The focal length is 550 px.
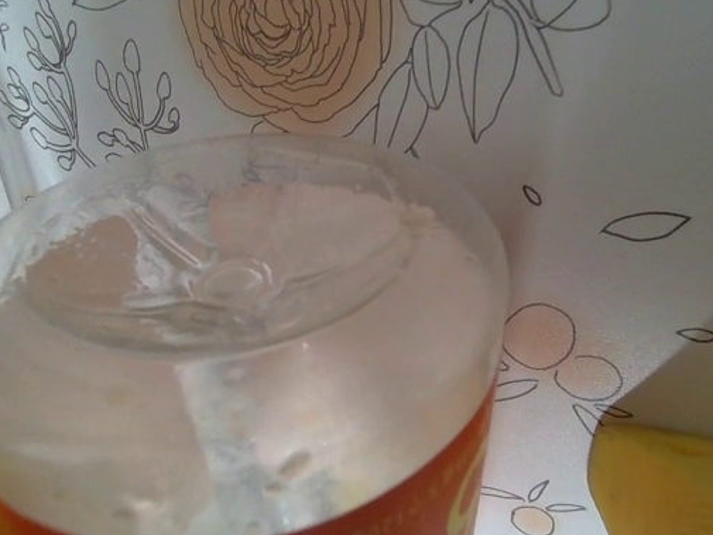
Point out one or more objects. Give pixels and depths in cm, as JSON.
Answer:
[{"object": "table", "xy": [674, 113], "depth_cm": 6.4}, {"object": "orange-labelled bottle", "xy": [220, 353], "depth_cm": 7.9}]

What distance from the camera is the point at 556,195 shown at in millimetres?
75

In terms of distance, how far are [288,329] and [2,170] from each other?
0.324ft

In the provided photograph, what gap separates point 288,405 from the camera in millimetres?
77

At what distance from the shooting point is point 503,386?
0.308 ft

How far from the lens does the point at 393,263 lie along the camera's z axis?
83mm

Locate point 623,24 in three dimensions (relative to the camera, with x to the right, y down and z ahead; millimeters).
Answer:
(31, -28, 62)

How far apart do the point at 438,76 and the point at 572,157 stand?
21mm

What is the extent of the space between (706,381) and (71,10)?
12.2 cm

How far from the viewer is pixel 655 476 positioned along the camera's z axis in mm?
79

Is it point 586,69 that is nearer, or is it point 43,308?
point 586,69

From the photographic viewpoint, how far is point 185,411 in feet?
0.248

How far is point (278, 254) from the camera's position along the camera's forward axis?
8.6cm

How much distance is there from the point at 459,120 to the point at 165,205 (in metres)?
0.053

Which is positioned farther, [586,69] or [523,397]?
[523,397]

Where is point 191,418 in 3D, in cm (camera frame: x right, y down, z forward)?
(-2.3, 2.1, 7.5)

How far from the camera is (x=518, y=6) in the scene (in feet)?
0.217
